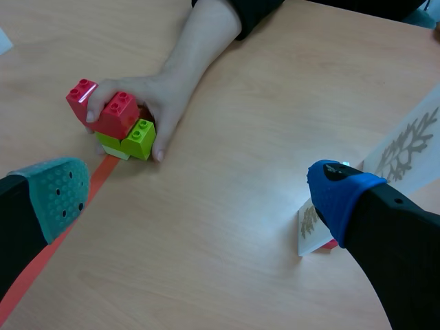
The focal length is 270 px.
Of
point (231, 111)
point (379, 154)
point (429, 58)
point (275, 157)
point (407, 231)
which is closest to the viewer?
point (407, 231)

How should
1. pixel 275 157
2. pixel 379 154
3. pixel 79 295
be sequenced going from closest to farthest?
pixel 79 295 → pixel 379 154 → pixel 275 157

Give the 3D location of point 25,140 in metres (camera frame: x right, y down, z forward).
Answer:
(-0.274, -0.032, 0.365)

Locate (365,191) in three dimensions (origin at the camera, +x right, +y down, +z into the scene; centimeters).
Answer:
(4.4, 0.9, 8.4)

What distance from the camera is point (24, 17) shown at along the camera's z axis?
508 millimetres

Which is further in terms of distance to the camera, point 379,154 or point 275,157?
point 275,157

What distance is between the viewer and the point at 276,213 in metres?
0.320

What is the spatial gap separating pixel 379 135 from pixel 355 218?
0.348m

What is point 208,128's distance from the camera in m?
0.382

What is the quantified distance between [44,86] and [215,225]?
350mm

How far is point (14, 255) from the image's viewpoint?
0.261 ft

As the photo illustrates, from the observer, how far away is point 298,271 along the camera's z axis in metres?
0.288

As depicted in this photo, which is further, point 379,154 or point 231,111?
point 231,111

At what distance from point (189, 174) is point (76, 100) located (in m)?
0.151

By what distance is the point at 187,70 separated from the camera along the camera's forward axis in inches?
14.45

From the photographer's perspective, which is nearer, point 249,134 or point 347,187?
point 347,187

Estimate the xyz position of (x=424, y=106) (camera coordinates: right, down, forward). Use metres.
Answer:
(0.187, -0.053, 0.247)

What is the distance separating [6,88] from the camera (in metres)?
0.414

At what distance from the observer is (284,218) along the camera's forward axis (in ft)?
1.042

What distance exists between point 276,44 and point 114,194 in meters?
0.372

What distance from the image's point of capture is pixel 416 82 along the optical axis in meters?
0.440

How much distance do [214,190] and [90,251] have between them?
0.510ft

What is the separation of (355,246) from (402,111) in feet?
1.330
